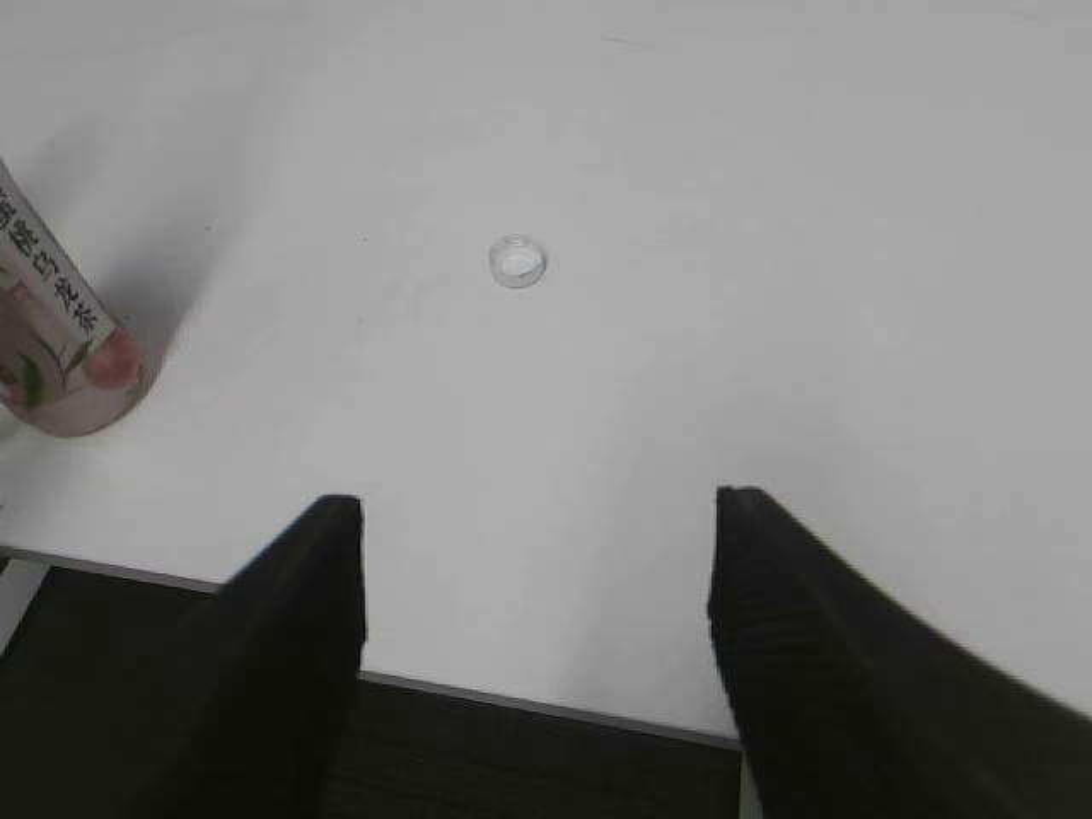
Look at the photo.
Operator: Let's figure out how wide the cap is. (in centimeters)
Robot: 3.3
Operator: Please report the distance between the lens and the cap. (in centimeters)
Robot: 47.0
